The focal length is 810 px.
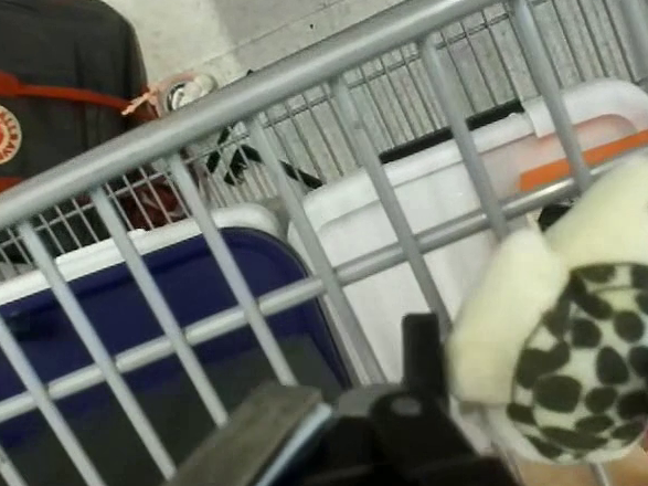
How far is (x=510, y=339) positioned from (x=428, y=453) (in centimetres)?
4.5

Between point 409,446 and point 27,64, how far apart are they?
0.837 m

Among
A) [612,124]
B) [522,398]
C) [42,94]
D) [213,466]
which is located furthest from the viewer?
[42,94]

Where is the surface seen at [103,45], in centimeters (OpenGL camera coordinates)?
(-22.9, 20.6, -89.1)

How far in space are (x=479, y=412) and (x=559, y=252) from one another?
36 millimetres

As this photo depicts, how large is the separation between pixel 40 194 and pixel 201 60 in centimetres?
75.4

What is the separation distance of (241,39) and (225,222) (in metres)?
0.359

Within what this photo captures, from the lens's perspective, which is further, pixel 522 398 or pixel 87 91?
pixel 87 91

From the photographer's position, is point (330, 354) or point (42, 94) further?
point (42, 94)

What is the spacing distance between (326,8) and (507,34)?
0.648ft

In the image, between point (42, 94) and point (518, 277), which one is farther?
point (42, 94)

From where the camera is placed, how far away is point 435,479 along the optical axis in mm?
108

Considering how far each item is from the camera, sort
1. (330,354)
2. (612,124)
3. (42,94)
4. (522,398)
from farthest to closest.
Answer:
(42,94) > (330,354) > (612,124) > (522,398)

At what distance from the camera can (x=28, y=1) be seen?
862mm

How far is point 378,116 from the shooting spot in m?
0.907

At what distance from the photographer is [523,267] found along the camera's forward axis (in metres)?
0.155

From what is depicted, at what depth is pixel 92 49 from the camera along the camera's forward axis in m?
0.885

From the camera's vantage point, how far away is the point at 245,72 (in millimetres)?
931

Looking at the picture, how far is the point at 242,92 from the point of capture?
0.606 ft

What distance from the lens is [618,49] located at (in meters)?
0.822

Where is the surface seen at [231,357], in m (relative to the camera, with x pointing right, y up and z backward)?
(-0.067, -0.084, -0.597)

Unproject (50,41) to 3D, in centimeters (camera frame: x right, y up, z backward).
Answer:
(-27.4, 20.3, -86.4)

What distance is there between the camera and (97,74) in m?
0.893
